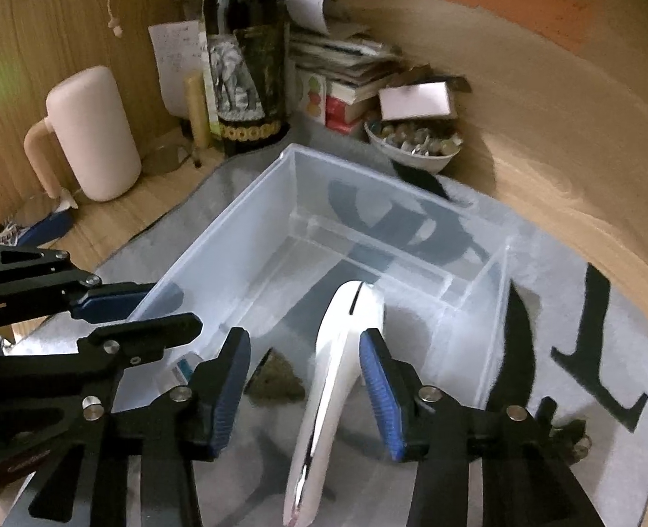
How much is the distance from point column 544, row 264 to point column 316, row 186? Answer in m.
It comes to 0.238 m.
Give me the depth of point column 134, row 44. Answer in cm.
Around 24.5 cm.
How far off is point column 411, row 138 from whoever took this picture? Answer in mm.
Point column 411, row 138 sits about 276 mm away.
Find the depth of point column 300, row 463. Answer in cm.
That's 12.3 cm.
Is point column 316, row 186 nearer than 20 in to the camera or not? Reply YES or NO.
YES.
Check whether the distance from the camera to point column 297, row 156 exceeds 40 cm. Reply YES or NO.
NO.
